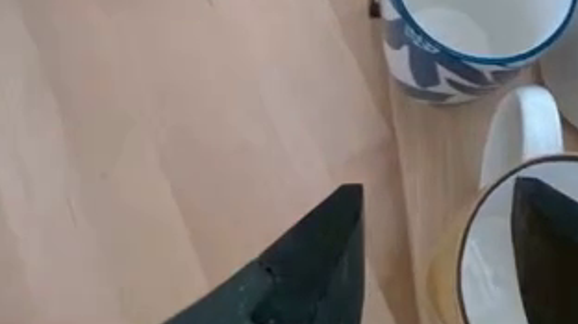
- Which is closest to the camera between the spot at pixel [401, 73] and the spot at pixel [73, 134]? Answer in a sentence.
- Of the two, the spot at pixel [401, 73] and the spot at pixel [73, 134], the one nearest the camera is the spot at pixel [401, 73].
- Which is closest to the camera between the spot at pixel [552, 141] and the spot at pixel [301, 8]? Answer in a sentence.
- Of the two, the spot at pixel [552, 141] and the spot at pixel [301, 8], the one nearest the camera is the spot at pixel [552, 141].
- How far does the spot at pixel [71, 0] lie from the point of view of this shot (inches)? Answer in a sentence.
- The photo places the spot at pixel [71, 0] at a depth of 16.8 inches.
- how far between the spot at pixel [73, 134] and the spot at pixel [201, 162]
Measure in inches. Answer in a sentence.
- The spot at pixel [201, 162] lies at a distance from the spot at pixel [73, 134] of about 3.3 inches.
- Estimate the camera's range to the spot at pixel [201, 162]. Measure in inches. Answer in a sentence.
- Along the camera's viewing axis, the spot at pixel [201, 162] is 15.7 inches out.
- Has the spot at pixel [362, 30] got more than 11 inches of space between it and the camera? True or false?
- True.
